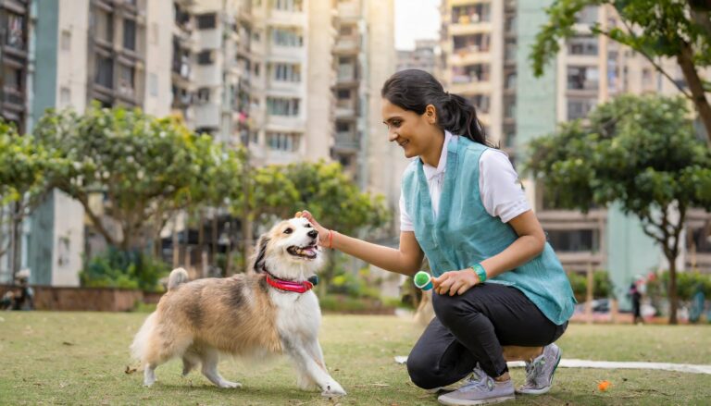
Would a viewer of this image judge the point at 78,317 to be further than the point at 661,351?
Yes

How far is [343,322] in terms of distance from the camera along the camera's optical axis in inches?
901

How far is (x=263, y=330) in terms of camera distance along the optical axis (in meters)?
7.73

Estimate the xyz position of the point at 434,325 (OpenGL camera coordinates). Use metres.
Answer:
(0.47, -0.72, -6.80)

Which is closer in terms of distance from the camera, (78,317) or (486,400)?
(486,400)

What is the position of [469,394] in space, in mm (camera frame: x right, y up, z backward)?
(633, -1061, -6375)

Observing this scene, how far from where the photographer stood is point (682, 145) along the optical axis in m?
33.6

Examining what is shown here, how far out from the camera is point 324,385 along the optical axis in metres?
7.33

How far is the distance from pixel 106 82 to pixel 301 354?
4487 cm

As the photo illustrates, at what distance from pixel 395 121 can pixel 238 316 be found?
7.36 feet

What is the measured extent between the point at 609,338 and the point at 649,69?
200 feet

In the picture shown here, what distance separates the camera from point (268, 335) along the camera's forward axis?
7695 millimetres

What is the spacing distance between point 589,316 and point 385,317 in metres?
9.07

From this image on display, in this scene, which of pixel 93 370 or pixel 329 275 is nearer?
pixel 93 370

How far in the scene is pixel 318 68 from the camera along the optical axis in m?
76.8

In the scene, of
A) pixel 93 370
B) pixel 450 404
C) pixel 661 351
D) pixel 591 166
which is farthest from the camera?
pixel 591 166

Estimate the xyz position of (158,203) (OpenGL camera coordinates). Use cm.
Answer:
(-654, 0, -3825)

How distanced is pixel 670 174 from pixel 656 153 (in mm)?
948

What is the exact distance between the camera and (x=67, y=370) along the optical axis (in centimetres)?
903

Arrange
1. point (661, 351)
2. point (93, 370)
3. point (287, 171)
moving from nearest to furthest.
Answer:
point (93, 370)
point (661, 351)
point (287, 171)

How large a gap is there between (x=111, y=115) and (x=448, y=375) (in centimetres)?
3111

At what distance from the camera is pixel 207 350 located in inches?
323

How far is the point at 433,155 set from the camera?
20.9ft
